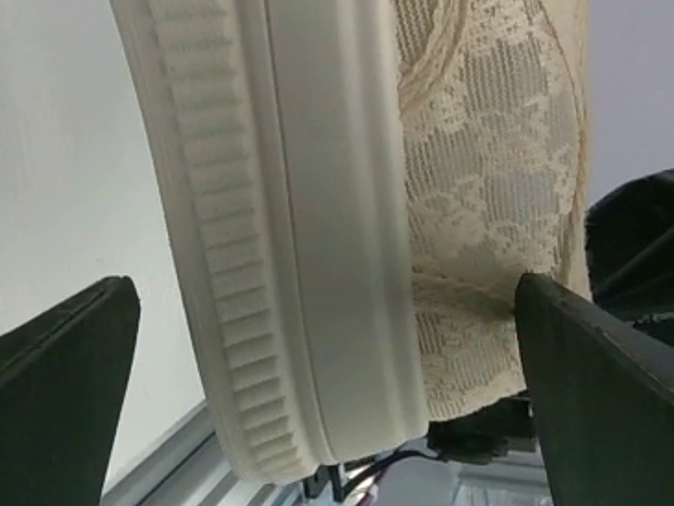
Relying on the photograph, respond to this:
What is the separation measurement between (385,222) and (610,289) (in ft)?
0.268

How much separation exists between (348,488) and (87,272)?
1.057 ft

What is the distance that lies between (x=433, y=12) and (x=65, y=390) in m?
0.083

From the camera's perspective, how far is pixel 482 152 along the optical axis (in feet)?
0.419

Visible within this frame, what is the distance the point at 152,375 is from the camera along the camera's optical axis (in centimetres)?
35.5

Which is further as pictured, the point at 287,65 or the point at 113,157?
the point at 113,157

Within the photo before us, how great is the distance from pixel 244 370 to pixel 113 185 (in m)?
0.214

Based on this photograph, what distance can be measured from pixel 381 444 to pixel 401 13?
0.087 m

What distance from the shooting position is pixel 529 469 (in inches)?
35.82

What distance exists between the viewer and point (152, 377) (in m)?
0.355

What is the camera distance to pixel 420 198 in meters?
0.129

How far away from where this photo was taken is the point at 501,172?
13.1cm

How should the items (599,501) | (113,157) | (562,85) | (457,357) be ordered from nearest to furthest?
(599,501), (562,85), (457,357), (113,157)

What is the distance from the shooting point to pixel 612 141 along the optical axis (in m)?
0.741

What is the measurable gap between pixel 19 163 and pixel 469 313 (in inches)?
8.01

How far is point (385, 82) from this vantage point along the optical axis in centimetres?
11.1

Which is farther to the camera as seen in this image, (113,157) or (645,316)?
(113,157)

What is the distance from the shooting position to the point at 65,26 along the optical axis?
0.966 ft

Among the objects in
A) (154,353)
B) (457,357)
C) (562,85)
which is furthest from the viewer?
(154,353)

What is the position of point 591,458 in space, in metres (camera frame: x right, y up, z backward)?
(0.037, -0.030, -0.107)

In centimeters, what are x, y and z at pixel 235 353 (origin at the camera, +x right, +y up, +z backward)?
(-1.9, -1.8, -13.4)

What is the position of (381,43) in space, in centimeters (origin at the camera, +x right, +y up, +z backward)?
(0.7, 3.2, -10.8)

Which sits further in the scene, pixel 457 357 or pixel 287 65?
pixel 457 357
